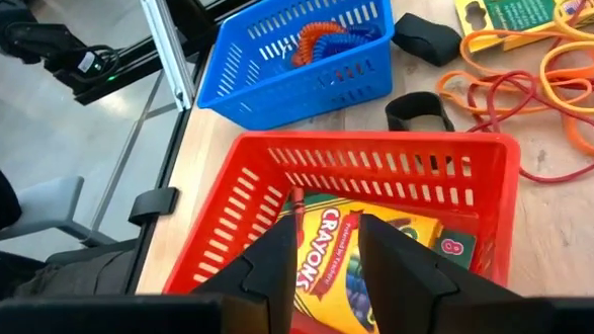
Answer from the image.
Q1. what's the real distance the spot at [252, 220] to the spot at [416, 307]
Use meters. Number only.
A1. 0.141

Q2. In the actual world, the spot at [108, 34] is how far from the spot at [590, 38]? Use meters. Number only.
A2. 3.825

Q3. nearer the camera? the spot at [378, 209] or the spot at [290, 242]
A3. spot at [290, 242]

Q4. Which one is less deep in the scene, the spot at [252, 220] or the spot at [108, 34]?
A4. spot at [252, 220]

